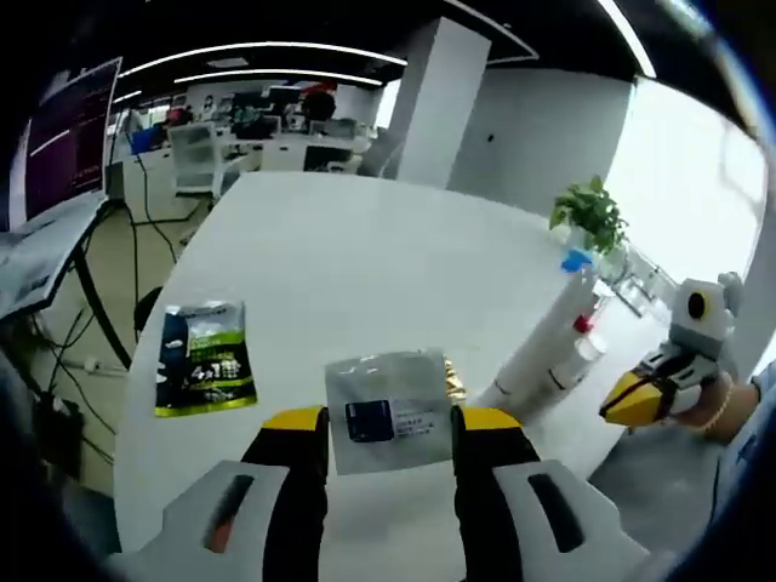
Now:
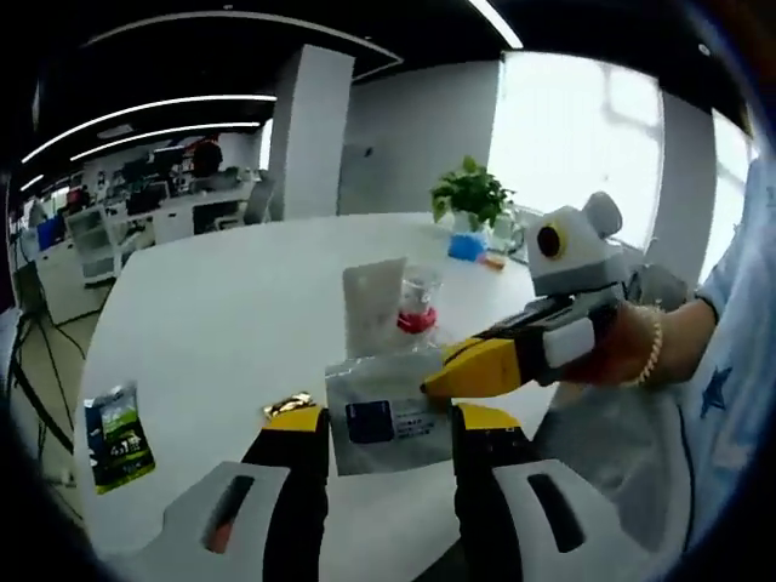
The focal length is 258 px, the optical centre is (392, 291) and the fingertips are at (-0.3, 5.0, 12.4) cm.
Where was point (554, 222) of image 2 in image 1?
[704, 293]
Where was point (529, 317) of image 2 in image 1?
[664, 362]
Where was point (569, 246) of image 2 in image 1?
[708, 316]
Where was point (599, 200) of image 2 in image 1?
[731, 284]
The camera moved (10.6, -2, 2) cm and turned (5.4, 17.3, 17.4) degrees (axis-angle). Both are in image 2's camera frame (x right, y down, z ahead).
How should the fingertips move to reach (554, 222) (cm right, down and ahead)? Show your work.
Match in image 1: (704, 293)
Lens distortion: too large to triangulate
Depth by eye ~ 15.3 cm
Right of the camera ~ 11.6 cm
Down from the camera ~ -4.9 cm
Offset = (right, down, depth) - fingertips = (11.6, -4.9, 15.3) - (-0.3, 5.0, 12.4) = (11.9, -9.9, 2.9) cm
Would closing now pinch that exact spot? no
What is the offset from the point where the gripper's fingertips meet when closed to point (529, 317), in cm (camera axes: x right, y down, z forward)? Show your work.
Match in image 1: (664, 362)
Lens distortion: too large to triangulate
Depth by eye ~ 15.9 cm
Right of the camera ~ 9.4 cm
Down from the camera ~ 1.8 cm
Offset = (right, down, depth) - fingertips = (9.4, 1.8, 15.9) - (-0.3, 5.0, 12.4) = (9.7, -3.2, 3.5) cm
Would closing now pinch that exact spot? no
